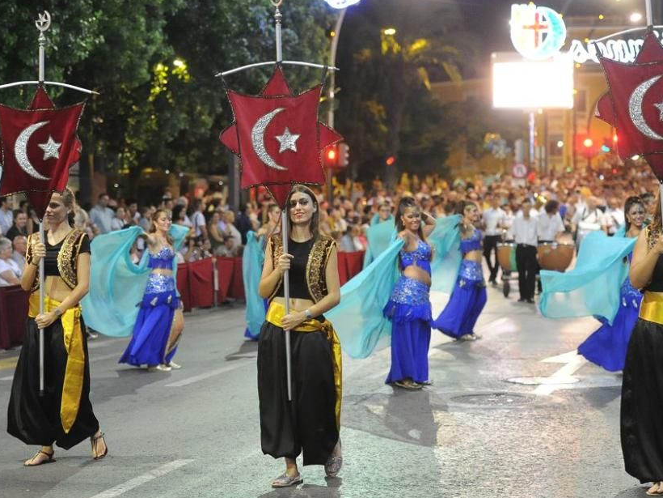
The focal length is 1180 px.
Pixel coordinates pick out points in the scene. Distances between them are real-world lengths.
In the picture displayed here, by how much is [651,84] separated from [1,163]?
4.68m

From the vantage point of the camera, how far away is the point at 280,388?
749cm

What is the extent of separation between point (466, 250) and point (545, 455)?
773 centimetres

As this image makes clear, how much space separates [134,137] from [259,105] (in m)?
22.0

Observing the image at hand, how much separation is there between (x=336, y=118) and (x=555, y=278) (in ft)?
135

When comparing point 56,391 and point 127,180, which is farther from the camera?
point 127,180

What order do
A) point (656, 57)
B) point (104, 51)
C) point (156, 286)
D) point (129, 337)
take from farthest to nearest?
point (104, 51)
point (129, 337)
point (156, 286)
point (656, 57)

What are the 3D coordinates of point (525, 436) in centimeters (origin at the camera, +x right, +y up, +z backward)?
(147, -142, -892)

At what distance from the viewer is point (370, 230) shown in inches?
581

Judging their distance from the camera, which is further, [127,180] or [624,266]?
[127,180]

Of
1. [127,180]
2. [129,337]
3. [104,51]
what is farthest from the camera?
[127,180]

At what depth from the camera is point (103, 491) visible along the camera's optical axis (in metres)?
7.36

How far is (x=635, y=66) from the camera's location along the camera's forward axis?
293 inches

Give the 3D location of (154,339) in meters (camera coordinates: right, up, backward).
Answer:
(-1.99, -1.01, -13.15)

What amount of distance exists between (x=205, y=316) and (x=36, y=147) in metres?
11.3

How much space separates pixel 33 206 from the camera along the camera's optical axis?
8469 millimetres

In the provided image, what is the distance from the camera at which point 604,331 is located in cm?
1213

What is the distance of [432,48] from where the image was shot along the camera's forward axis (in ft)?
174

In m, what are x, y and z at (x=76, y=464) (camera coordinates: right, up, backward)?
(-1.79, -1.51, -8.23)

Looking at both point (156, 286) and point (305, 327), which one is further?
point (156, 286)

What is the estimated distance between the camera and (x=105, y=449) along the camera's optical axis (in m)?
8.46

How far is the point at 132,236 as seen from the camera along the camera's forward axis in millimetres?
13882

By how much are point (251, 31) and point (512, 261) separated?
11019 mm
